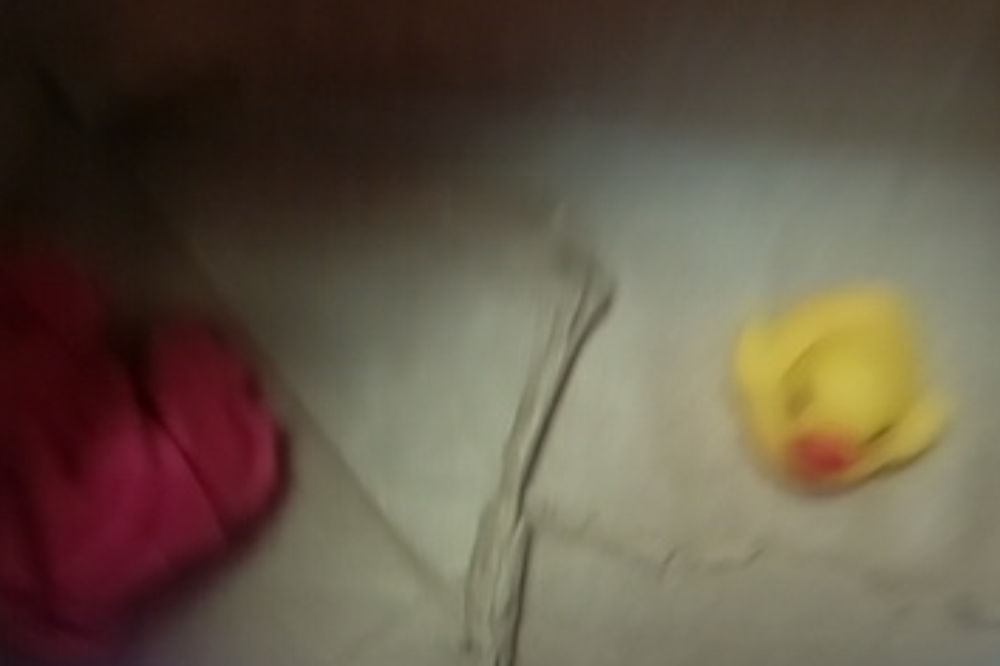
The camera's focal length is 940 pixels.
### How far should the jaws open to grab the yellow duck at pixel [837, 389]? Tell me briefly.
My estimate is 1.2 inches.

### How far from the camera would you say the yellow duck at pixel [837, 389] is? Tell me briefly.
About 5.7 inches from the camera.

